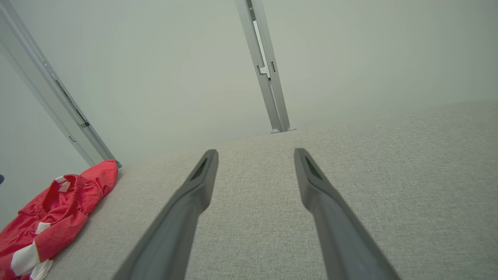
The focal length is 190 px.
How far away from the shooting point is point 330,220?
0.069 meters

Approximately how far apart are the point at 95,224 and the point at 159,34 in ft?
2.189

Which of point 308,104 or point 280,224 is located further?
point 308,104

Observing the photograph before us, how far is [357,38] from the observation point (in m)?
0.581

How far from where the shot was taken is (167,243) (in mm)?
61

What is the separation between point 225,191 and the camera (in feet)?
1.093

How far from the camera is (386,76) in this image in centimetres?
61.1

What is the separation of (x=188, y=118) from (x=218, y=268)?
742 mm

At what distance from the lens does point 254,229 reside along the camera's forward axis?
25.2 cm

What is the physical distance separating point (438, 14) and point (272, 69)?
49.0cm

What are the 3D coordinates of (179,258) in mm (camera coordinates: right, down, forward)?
(-23, 38, 61)

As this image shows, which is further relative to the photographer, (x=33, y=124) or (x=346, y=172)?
(x=33, y=124)

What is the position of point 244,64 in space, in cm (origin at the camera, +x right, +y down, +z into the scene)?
(-1.9, -27.8, 70.7)

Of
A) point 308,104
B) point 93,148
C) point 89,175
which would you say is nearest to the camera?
point 89,175

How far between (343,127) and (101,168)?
640mm

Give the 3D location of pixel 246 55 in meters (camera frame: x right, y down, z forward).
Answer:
(-0.012, -0.303, 0.690)

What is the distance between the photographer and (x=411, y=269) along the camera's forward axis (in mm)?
167

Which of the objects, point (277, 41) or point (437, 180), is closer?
point (437, 180)

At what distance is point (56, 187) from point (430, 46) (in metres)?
1.072

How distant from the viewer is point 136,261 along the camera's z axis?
0.055 metres

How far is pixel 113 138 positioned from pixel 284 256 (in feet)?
3.846

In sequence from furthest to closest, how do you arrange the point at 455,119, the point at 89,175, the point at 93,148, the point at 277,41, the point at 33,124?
1. the point at 93,148
2. the point at 33,124
3. the point at 277,41
4. the point at 89,175
5. the point at 455,119

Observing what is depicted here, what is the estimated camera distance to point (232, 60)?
71.0cm
